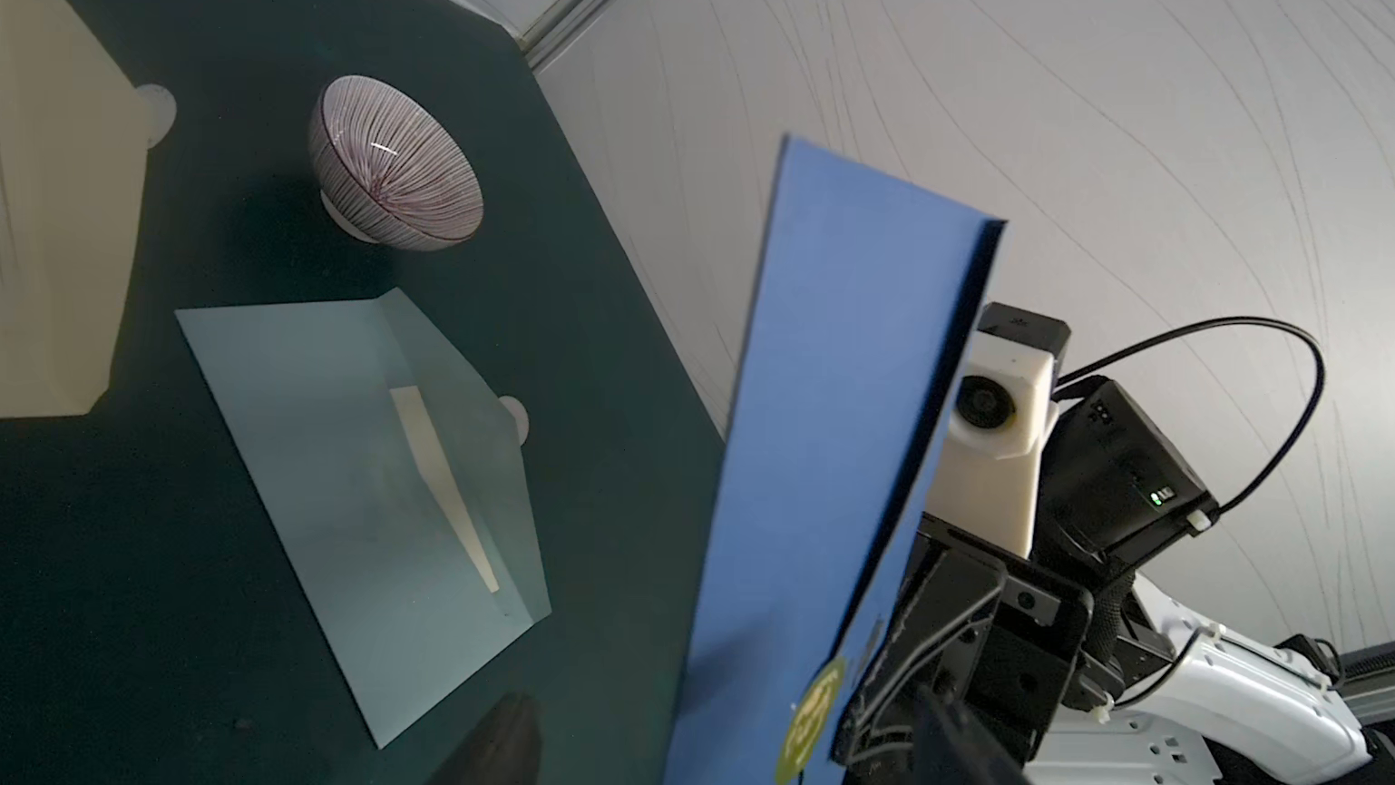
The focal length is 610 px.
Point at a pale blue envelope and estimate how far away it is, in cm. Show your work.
Location: (361, 463)
Edges: (319, 302), (487, 661)
Apparent size = √((487 − 319)² + (661 − 302)²) = 396 px
Physical size ≈ 21.7 cm
Distance from the camera = focal length × physical size ÷ apparent size = 610 × 21.7 ÷ 396 = 33.4 cm
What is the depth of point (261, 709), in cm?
26.5
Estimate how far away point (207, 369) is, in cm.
28.6
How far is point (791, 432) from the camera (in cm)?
9.2
